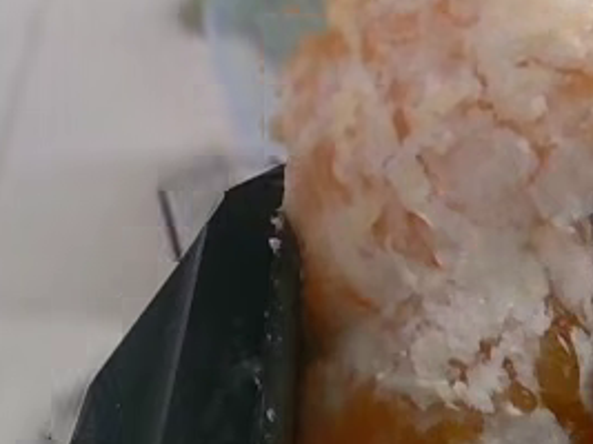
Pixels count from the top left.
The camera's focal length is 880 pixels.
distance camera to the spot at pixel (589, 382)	66mm
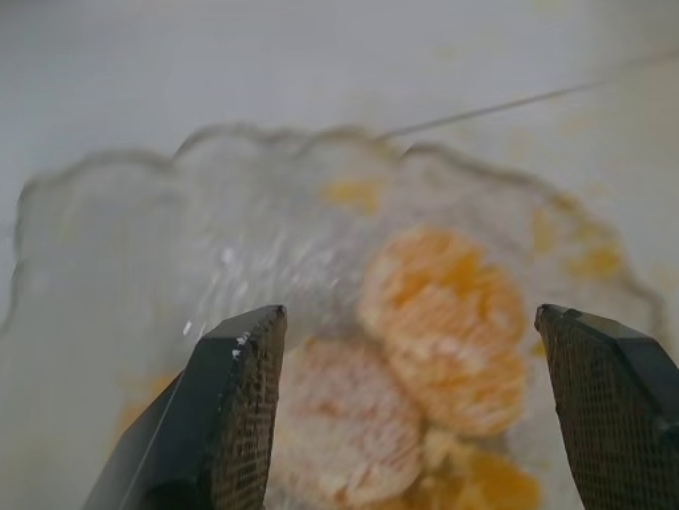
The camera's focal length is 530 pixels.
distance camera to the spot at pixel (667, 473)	58mm
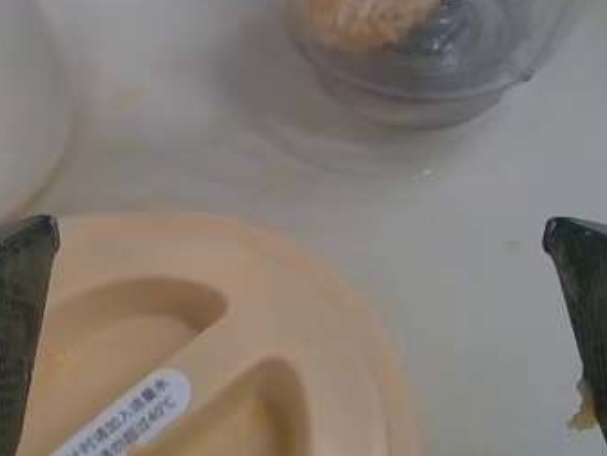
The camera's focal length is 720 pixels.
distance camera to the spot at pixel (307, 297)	186mm
